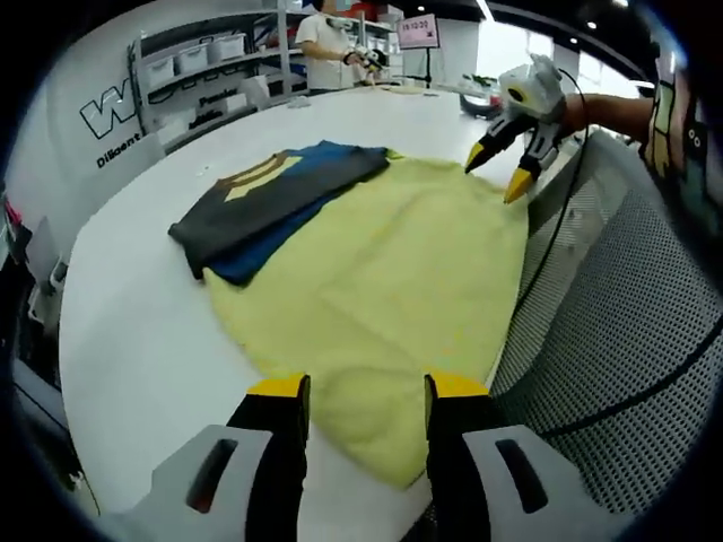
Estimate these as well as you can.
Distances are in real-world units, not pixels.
The distance separating pixel column 562, row 267 and pixel column 412, row 90 is roughly 59.4 in.
The estimated depth of pixel column 278, row 75 from the camera is 82.5 in.
Measured from the camera, pixel column 179, row 388 is 4.9 in away.
The camera is separated from pixel column 479, row 351 by 5.9 in.
Of the two, pixel column 412, row 90 and pixel column 565, row 247, the farther is pixel column 412, row 90.
Measured point to point, pixel column 179, row 388 and pixel column 376, row 212 are 9.9 in apart.
From the viewpoint of this photo, pixel column 376, row 212 is 9.9 in away.
The distance from pixel column 479, row 351 to pixel column 278, row 75 is 133.2 in.
